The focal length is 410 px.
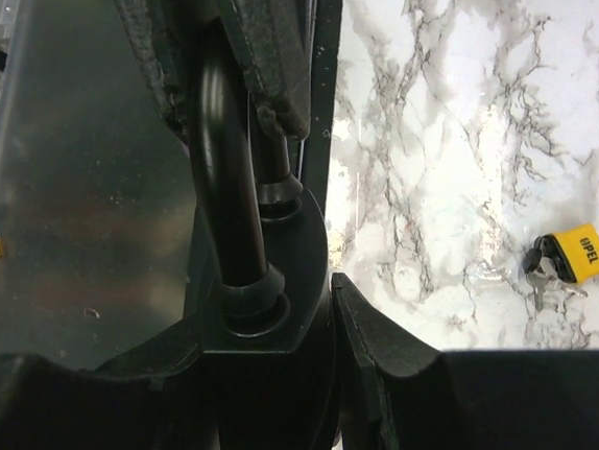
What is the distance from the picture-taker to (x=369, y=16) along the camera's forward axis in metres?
0.477

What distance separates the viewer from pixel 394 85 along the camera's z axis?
453 millimetres

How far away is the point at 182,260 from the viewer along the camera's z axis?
49.9 centimetres

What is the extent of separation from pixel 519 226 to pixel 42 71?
69.6 centimetres

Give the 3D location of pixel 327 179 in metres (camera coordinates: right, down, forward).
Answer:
(0.031, -0.051, 0.461)

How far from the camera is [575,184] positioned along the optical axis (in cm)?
38.2

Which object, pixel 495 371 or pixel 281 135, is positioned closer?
pixel 495 371

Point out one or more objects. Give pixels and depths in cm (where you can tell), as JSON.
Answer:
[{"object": "yellow tag", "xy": [566, 259], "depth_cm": 34.8}, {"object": "shackle", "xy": [225, 183]}, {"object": "black lock", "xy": [273, 277], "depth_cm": 9.0}]

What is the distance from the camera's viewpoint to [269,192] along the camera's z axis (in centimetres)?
10.3

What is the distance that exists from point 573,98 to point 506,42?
0.295 feet

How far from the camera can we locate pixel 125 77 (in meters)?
0.576

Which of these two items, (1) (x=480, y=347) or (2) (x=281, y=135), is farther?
(1) (x=480, y=347)

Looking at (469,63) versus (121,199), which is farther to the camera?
(121,199)

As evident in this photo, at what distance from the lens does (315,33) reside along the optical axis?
0.499 metres

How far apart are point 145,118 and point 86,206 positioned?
0.144m

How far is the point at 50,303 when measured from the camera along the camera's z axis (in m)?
0.550

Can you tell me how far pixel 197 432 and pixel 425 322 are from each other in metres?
0.357

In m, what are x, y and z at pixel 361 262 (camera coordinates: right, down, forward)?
(0.066, 0.040, 0.432)
